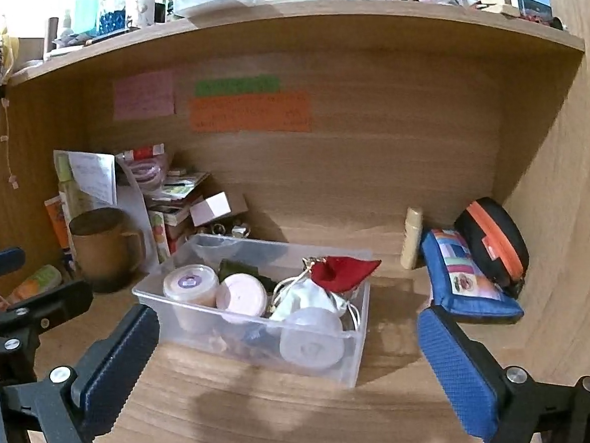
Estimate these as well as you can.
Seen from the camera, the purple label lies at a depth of 14 inches.
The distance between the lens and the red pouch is 13 inches.
